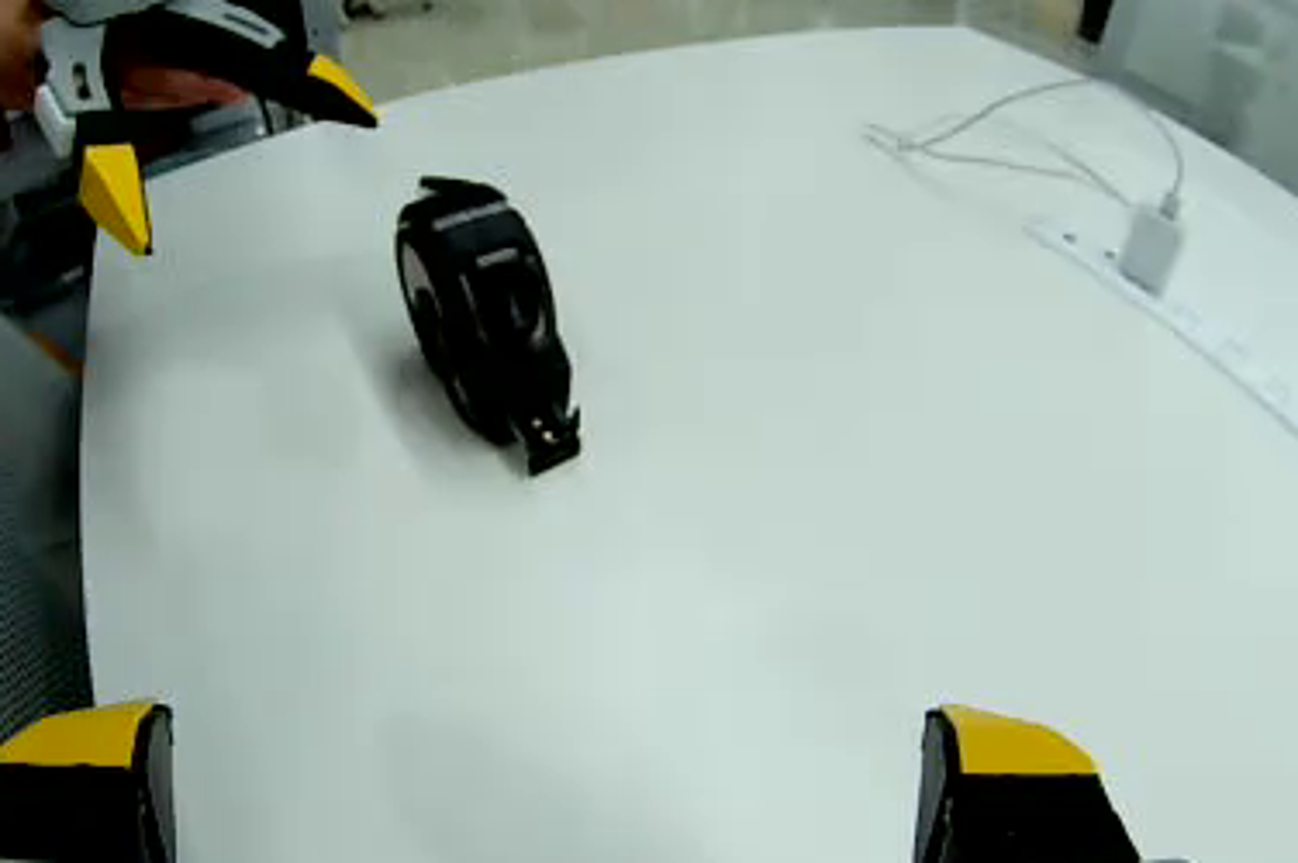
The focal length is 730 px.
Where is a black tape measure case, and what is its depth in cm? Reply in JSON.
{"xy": [474, 270], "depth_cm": 25.9}
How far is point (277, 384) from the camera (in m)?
0.32
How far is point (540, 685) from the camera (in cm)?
21.0
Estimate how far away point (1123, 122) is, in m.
0.60
